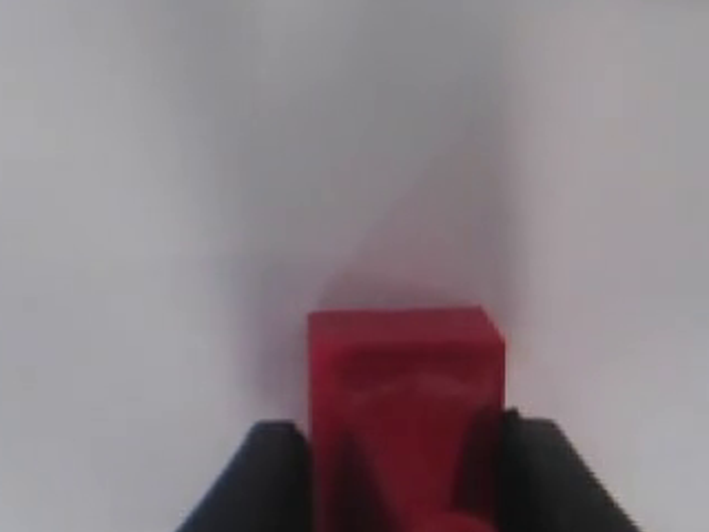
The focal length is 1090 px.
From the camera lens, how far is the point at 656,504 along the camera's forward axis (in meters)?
0.143

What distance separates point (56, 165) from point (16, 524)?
4.5cm

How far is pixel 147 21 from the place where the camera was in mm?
123

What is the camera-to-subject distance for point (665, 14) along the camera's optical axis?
127 mm

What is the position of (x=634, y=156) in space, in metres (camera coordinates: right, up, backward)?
(0.034, 0.013, -0.131)

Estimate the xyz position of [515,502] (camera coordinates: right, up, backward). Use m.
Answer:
(0.015, -0.022, -0.102)

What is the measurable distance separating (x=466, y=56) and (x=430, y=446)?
0.046m

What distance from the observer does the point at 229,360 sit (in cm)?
13.4

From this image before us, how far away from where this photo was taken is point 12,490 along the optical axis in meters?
0.136

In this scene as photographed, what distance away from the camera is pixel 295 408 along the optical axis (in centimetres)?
13.6

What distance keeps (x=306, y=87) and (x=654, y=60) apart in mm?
42

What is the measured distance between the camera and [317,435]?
0.113 meters

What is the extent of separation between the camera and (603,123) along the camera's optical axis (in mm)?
130

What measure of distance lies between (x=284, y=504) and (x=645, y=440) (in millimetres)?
61

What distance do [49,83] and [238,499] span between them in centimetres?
5.5

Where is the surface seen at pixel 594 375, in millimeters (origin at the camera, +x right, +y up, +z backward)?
(30, -14, -138)

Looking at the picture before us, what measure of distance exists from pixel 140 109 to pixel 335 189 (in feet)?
0.080

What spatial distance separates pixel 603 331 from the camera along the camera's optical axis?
136 millimetres
